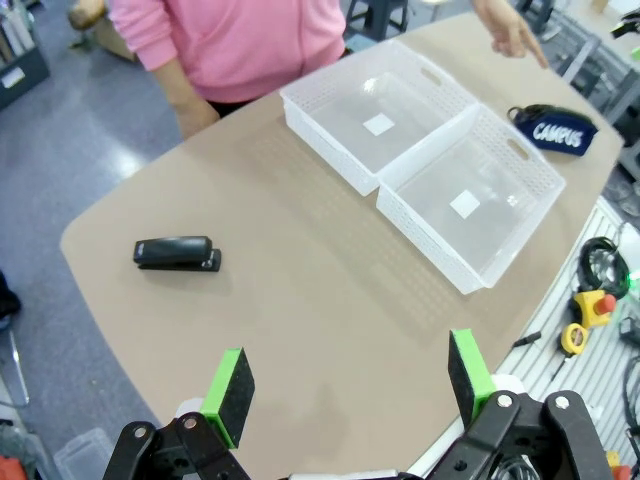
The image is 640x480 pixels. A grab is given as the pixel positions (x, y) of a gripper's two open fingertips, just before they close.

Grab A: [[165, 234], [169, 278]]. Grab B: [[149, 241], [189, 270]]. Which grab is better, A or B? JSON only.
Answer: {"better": "A", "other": "slips"}

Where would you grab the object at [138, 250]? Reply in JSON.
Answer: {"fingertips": [[166, 278], [182, 234]]}

